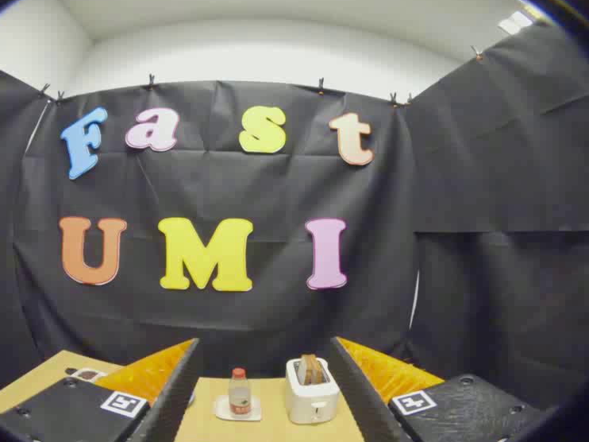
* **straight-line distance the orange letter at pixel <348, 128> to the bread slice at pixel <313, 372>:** 1097 millimeters
